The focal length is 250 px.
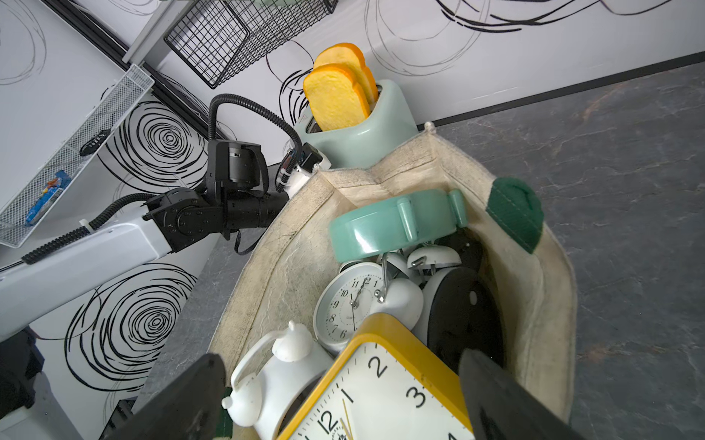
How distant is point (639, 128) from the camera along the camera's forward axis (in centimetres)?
34.9

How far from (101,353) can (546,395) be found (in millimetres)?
901

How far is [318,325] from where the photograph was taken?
0.281 metres

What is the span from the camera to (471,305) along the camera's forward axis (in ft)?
0.751

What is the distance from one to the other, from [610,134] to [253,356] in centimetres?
51.0

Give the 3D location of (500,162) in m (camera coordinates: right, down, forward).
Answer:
(0.241, -0.087, 0.426)

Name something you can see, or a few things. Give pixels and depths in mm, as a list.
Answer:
- yellow clock [391, 389]: 156 mm

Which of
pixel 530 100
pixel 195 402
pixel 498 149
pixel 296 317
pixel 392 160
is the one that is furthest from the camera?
pixel 530 100

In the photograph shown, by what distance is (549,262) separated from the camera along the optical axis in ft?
0.482

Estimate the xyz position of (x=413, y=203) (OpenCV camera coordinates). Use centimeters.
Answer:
(4.7, -1.2, 19.8)

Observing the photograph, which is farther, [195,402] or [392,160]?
[392,160]

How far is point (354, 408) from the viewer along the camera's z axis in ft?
0.525

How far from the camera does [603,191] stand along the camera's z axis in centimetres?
33.4

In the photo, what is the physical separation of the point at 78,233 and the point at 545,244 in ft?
1.427

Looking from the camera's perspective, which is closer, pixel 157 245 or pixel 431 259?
pixel 431 259

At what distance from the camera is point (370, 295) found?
279mm

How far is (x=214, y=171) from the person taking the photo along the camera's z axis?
0.343 metres

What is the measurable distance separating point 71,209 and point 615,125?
1.058m
